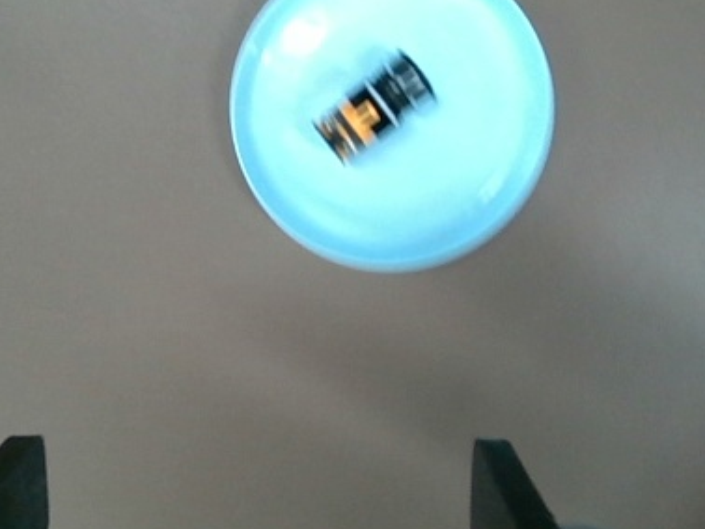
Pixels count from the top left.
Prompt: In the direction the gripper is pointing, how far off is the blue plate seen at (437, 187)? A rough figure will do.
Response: approx. 28 centimetres

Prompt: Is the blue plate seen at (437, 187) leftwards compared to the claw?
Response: no

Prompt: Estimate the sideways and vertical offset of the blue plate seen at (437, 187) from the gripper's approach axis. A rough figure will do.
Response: 9 centimetres to the right; 5 centimetres up

